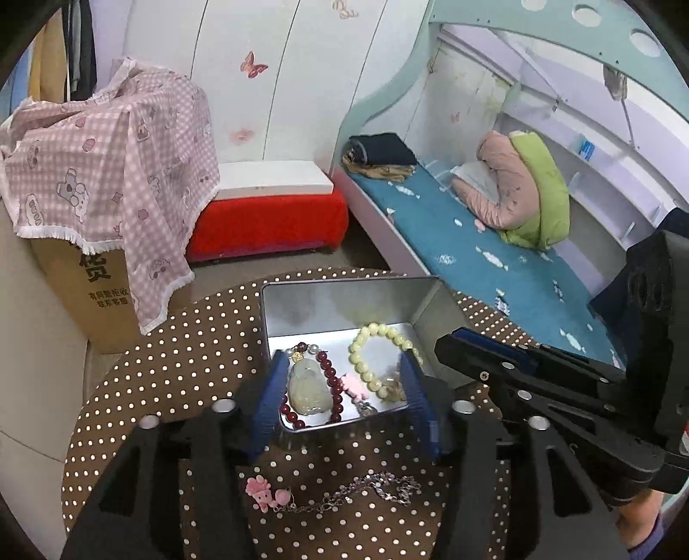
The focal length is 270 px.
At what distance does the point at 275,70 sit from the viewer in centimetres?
86.9

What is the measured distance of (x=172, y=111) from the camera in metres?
0.519

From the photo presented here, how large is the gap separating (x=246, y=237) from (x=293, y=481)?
1098 millimetres

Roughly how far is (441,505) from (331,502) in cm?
8.5

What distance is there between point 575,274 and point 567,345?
817 millimetres

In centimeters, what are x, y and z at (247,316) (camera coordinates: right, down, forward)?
(-8.7, 2.5, 22.3)

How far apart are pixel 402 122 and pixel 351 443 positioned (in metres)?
1.592

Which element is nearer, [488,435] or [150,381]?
[488,435]

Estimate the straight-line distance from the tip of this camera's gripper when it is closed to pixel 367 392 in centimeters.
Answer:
8.4

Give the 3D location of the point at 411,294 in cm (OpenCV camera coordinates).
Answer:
(5.3, 0.4, 21.5)

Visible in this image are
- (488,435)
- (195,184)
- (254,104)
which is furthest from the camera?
(254,104)

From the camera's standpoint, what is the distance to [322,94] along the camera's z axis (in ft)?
3.448

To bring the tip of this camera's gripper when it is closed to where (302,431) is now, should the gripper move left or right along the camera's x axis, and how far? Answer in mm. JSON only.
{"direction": "left", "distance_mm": 20}

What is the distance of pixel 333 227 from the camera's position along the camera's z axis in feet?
4.185

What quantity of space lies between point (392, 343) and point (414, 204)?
1.019m

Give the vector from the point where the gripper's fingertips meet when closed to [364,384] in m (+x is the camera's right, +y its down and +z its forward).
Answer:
(0.015, 0.042, 0.073)

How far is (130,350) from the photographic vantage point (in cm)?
16.6

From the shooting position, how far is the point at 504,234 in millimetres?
1173

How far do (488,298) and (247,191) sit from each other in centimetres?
99.9

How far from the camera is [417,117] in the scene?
1300 millimetres

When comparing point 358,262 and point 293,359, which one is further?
point 358,262

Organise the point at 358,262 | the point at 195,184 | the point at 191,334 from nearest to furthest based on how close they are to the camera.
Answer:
the point at 191,334 < the point at 195,184 < the point at 358,262

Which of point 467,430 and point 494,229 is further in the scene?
point 494,229

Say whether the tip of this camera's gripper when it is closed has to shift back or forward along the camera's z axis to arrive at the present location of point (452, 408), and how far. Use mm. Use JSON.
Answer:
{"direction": "back", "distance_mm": 54}

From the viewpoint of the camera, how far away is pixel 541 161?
0.998 metres

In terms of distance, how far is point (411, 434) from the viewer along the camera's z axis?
7.23 inches

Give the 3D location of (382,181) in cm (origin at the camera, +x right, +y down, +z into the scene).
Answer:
(17.5, -52.1, 121.2)
